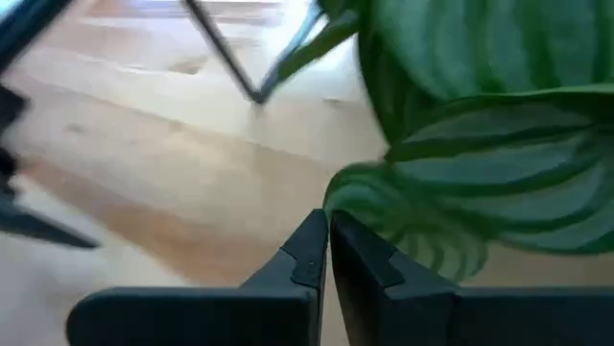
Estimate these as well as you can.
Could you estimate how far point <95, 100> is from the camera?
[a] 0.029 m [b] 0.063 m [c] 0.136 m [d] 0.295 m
d
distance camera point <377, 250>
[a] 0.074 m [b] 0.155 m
a
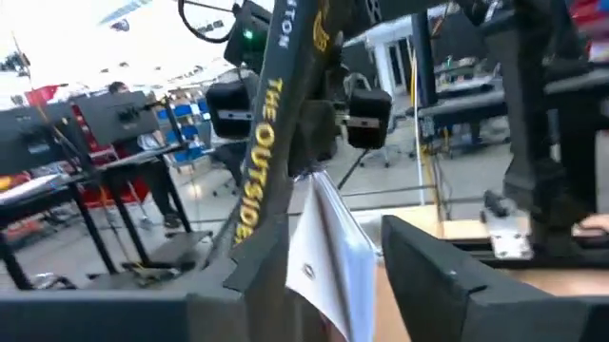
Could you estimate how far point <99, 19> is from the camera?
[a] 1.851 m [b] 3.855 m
b
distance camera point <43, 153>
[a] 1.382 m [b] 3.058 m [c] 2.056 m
c
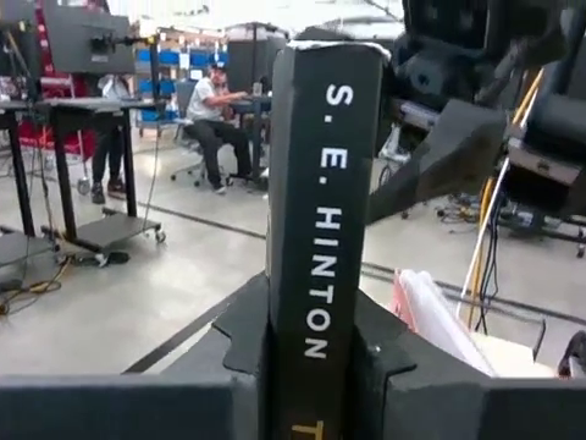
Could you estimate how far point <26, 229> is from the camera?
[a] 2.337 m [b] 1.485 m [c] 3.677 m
a
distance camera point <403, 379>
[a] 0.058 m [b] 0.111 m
a
